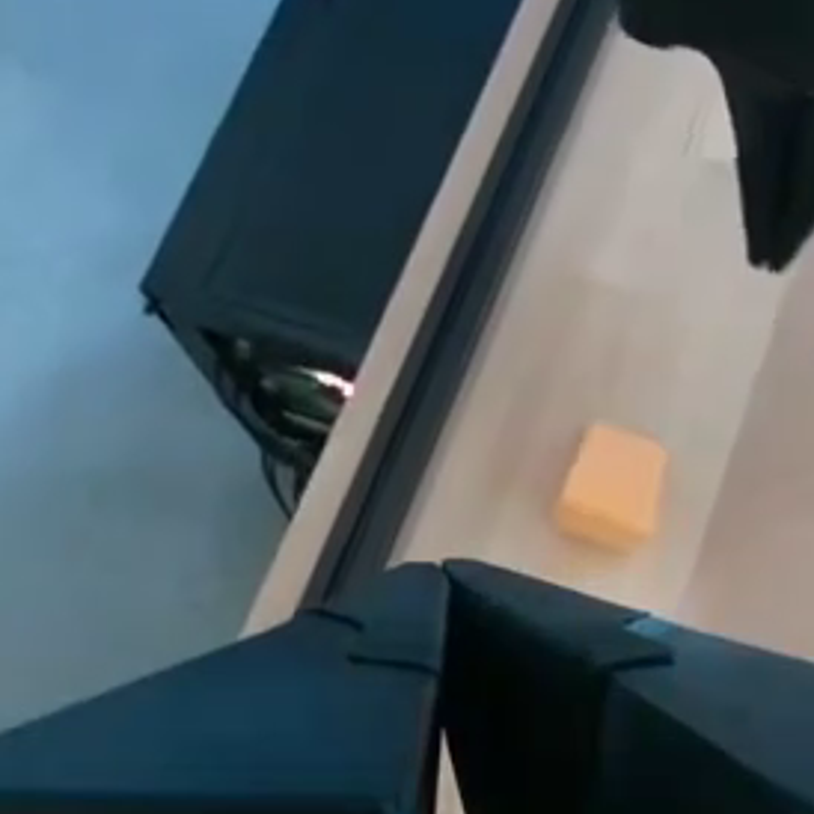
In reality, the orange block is 3.2 centimetres wide.
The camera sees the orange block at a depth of 33.4 centimetres.
